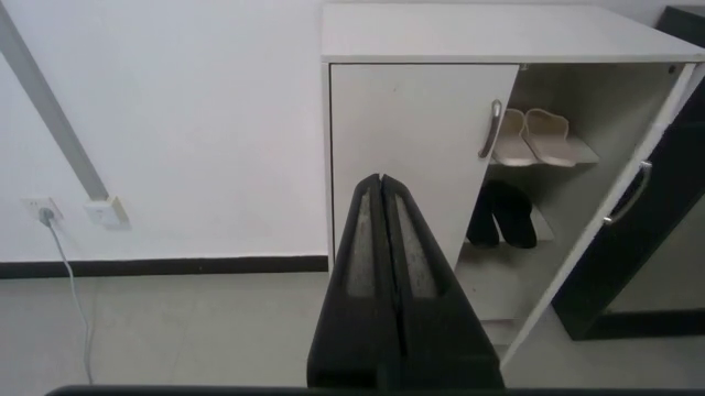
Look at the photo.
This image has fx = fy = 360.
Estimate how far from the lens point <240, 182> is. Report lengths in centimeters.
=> around 80.3 cm
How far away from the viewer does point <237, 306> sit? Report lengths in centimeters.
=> around 92.6 cm
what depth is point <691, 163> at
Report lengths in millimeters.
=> around 569 mm
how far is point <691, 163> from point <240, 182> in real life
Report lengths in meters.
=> around 0.824 m
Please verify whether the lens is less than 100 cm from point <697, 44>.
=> yes
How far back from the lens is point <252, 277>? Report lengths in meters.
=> around 0.984 m
